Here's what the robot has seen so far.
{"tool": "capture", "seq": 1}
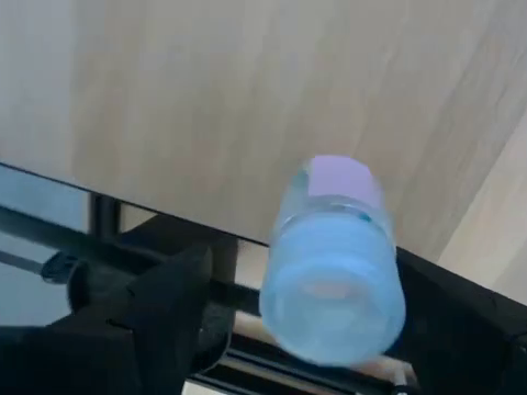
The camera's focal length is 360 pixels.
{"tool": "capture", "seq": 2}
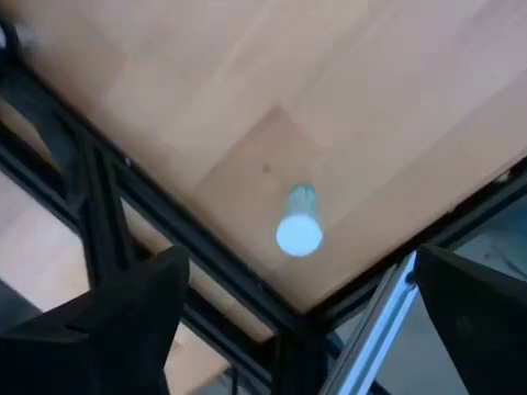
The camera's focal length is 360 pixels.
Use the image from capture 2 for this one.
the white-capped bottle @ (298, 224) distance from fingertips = 9.8 centimetres
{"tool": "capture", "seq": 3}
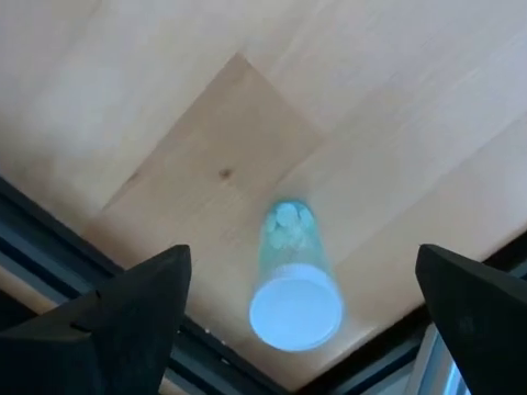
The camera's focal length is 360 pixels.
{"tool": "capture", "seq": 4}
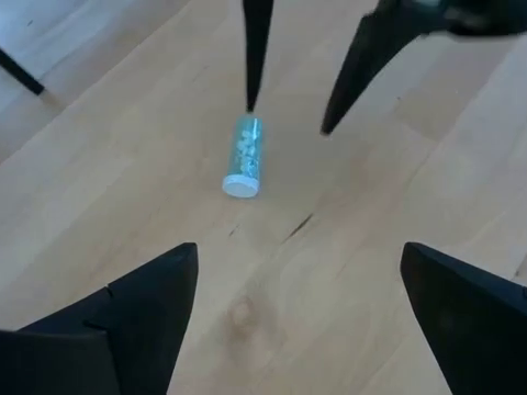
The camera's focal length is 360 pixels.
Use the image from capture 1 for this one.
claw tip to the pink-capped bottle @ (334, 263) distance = 4.4 centimetres
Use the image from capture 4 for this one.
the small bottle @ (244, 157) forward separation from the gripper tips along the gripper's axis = 17.0 centimetres
